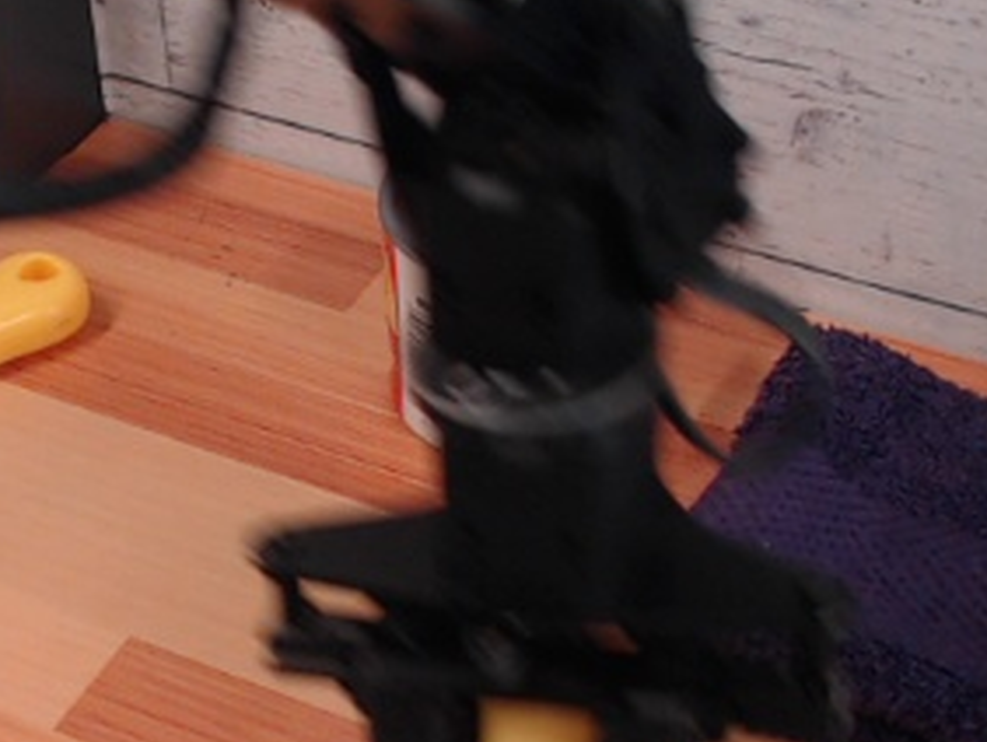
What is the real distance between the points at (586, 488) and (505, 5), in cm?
9.7
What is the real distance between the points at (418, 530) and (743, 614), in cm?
6.1
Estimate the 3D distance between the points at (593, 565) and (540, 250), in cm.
5.8
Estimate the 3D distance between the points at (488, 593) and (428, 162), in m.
0.076
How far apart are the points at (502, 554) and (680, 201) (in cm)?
6.6
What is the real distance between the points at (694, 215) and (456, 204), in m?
0.037
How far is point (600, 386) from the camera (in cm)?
32.2
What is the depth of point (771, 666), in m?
0.364
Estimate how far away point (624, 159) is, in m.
0.295
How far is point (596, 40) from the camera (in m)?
0.279
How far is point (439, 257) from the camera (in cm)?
32.0
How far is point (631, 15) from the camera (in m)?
0.283
